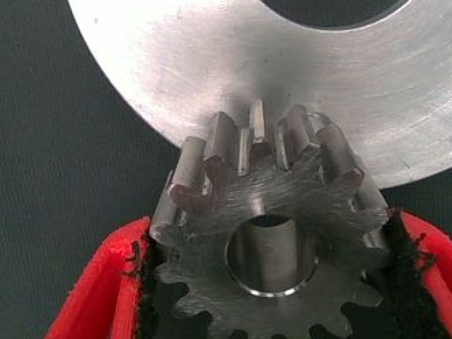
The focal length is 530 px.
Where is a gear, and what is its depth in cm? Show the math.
Location: (290, 267)
Endpoints: (151, 235), (385, 220)
Apparent size = sqrt((385 - 151)^2 + (235 - 220)^2) = 234 px
Physical size: about 3.8 cm
Depth = focal length * physical size / apparent size = 530 * 3.8 / 234 = 8.6 cm
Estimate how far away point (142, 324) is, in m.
0.08
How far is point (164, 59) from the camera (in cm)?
13.0
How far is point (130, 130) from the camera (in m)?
0.14
